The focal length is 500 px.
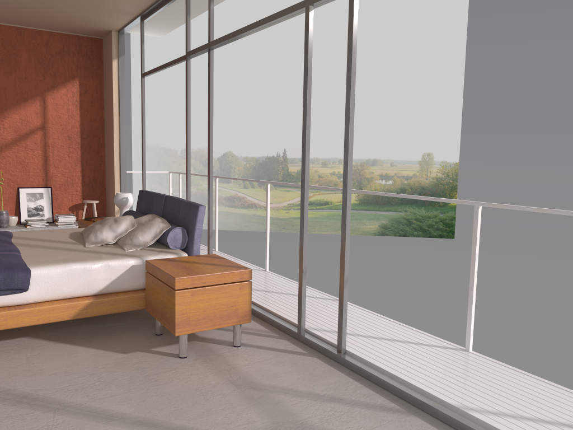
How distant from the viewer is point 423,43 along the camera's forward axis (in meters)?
22.8

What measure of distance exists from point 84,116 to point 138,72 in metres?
18.1

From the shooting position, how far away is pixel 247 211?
2470cm

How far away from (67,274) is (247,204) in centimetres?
2118

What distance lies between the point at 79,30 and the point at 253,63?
17.2 meters

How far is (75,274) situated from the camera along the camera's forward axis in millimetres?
3525

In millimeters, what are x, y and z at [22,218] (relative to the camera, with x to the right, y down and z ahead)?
(-3934, 54, 7384)

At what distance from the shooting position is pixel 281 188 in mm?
24370

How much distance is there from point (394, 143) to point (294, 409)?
71.8ft

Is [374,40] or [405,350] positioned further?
[374,40]

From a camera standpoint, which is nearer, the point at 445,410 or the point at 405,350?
the point at 445,410

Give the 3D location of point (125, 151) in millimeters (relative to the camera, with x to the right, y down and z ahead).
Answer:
(-2469, -971, 7589)

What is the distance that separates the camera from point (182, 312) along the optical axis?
3.22 metres

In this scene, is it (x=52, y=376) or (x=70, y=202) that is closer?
(x=52, y=376)

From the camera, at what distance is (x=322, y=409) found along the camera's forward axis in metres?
2.67

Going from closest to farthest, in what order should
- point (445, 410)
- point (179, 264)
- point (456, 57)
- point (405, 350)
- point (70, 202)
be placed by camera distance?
point (445, 410)
point (405, 350)
point (179, 264)
point (70, 202)
point (456, 57)

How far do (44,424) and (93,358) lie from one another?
826mm

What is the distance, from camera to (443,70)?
75.1 feet

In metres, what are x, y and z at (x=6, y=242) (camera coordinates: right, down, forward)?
(-2.38, 0.23, 4.22)

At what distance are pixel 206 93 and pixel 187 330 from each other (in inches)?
878

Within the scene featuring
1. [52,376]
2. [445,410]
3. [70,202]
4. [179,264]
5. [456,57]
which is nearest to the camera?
[445,410]

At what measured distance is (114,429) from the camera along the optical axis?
2.44 m

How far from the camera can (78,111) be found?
25.4 ft
